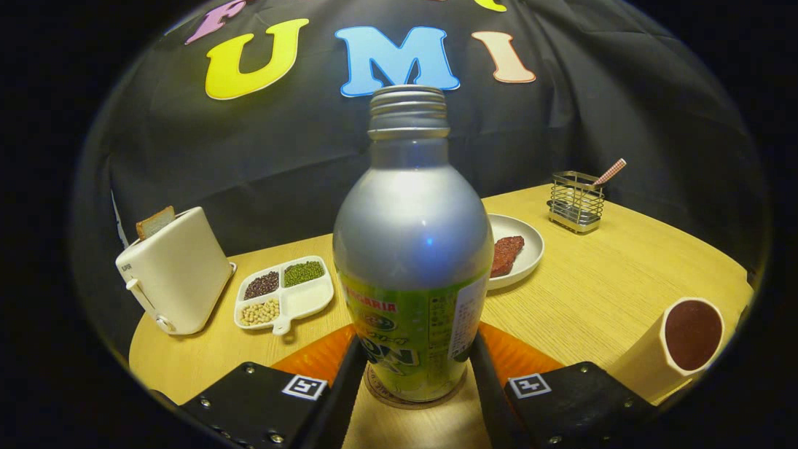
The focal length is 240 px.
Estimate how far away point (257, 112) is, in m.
0.39
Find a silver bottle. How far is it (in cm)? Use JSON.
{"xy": [414, 236], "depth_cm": 7.2}
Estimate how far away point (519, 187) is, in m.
0.70
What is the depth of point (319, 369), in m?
0.08
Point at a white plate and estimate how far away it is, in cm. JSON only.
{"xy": [508, 227], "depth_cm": 36.0}
